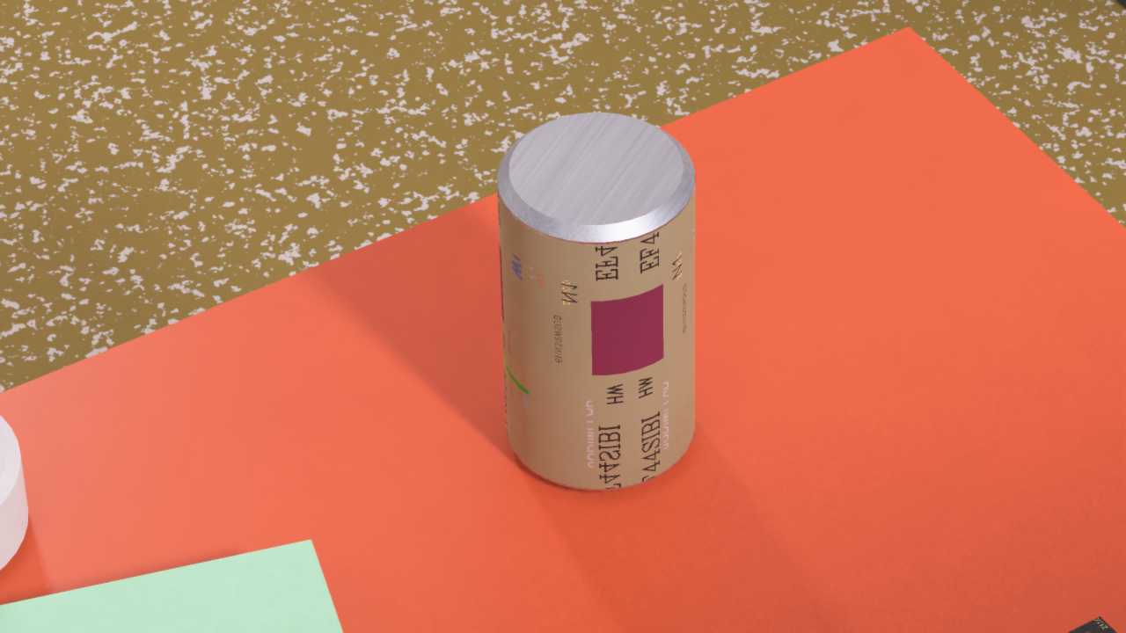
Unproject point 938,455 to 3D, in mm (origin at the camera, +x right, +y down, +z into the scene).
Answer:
(131, 49, 1554)

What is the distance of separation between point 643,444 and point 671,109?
4.666 feet

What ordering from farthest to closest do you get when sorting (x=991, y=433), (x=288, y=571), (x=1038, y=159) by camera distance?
(x=1038, y=159) > (x=991, y=433) > (x=288, y=571)

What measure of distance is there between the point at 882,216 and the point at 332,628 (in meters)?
0.31

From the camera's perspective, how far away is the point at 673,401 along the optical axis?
1526 millimetres

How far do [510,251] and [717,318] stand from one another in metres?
0.14

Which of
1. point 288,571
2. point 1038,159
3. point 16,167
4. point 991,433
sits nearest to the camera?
point 288,571

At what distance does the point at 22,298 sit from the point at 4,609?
136.9 cm

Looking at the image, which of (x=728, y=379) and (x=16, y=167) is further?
(x=16, y=167)

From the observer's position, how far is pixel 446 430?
156.8 centimetres

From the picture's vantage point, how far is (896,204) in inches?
65.10

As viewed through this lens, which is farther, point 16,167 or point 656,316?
point 16,167

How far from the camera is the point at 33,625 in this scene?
145.1 cm

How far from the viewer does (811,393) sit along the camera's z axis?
1579 millimetres

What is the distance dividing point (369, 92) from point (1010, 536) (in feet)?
4.85

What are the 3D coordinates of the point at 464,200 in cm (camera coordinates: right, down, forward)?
(-6.3, -7.4, 287.4)

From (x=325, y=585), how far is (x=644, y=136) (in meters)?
0.18

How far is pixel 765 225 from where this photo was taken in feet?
5.40

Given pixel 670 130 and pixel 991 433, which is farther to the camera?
pixel 670 130

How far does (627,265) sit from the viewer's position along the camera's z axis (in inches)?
57.91

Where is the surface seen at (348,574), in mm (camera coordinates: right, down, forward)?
(-73, 88, 1517)

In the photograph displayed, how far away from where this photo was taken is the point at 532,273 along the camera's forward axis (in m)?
1.48

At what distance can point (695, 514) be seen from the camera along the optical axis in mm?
1535
